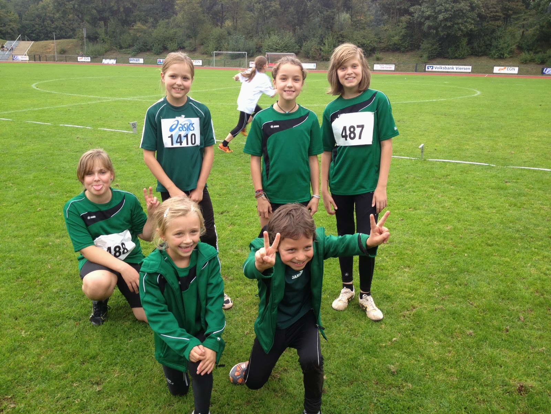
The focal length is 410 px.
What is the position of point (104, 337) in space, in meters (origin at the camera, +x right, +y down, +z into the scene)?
(-1.43, 1.09, 3.40)

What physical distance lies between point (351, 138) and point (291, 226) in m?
1.42

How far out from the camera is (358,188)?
3512mm

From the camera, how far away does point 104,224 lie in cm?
340

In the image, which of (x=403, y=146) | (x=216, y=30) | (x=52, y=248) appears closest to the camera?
(x=52, y=248)

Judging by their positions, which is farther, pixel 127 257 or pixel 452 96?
pixel 452 96

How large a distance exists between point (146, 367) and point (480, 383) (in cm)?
243

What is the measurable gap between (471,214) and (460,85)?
21.9 metres

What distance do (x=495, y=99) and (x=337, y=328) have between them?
18.2 metres

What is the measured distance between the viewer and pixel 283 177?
3.37 meters

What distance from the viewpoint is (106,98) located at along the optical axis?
17.2 metres

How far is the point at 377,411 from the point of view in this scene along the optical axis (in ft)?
8.87

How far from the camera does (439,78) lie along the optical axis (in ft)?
103

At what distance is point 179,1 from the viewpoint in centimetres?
6844

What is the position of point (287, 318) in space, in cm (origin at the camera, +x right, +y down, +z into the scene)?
(8, 72, 264)

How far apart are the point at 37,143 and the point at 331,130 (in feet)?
28.0

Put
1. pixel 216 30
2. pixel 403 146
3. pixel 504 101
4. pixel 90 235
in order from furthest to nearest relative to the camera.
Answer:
pixel 216 30, pixel 504 101, pixel 403 146, pixel 90 235

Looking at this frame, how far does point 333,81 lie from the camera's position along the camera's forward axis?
11.3 ft

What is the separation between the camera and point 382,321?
3.66m

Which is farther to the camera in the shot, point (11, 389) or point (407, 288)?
point (407, 288)

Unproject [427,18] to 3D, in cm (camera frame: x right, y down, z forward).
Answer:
(1824, -2249, 4884)

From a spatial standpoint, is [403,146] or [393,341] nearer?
[393,341]

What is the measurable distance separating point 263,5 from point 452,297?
2853 inches
